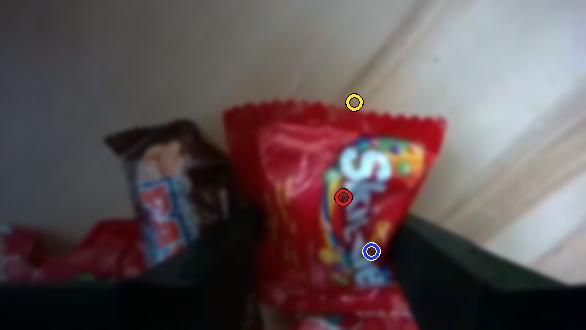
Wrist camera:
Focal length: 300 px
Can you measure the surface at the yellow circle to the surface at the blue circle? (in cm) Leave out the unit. 4.9
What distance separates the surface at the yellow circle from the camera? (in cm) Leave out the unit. 10.0
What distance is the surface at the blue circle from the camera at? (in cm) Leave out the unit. 9.0
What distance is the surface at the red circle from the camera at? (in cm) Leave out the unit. 8.3
